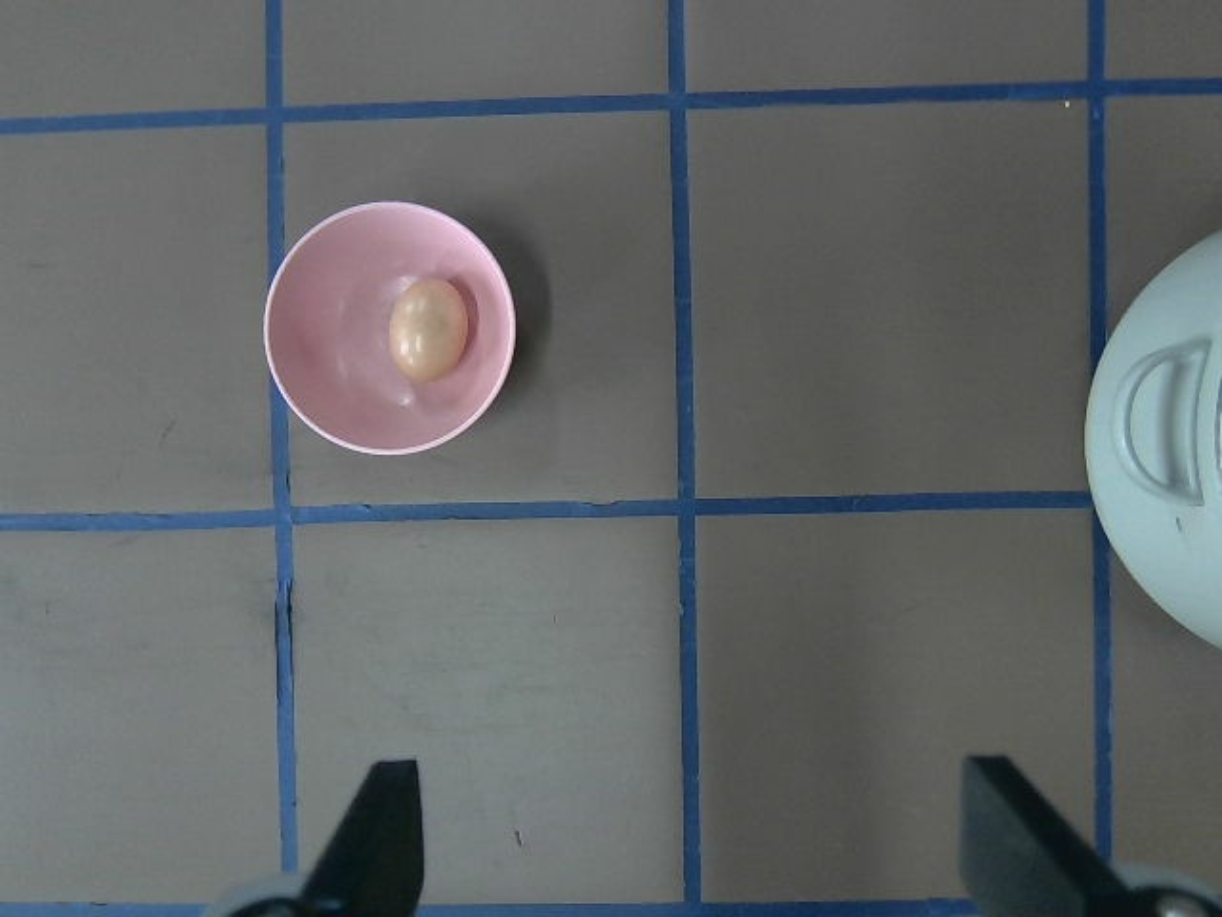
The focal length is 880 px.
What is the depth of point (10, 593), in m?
0.533
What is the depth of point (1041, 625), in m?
0.512
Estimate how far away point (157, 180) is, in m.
0.529
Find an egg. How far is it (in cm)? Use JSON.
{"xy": [430, 310], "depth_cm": 48.9}
